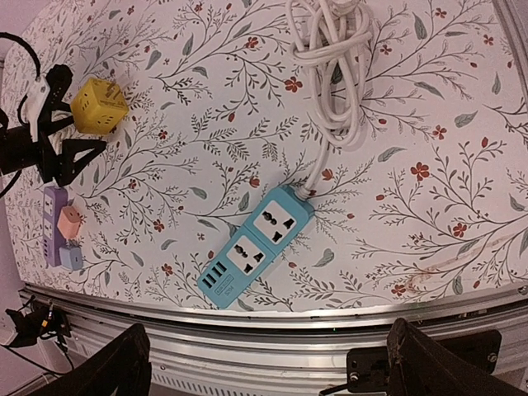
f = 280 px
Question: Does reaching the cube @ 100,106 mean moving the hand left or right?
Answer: left

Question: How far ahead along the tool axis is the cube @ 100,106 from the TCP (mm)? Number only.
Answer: 276

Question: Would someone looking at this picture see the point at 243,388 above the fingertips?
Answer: no

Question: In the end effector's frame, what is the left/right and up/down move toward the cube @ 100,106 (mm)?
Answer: left by 218 and up by 63

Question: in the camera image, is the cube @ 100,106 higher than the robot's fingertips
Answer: yes

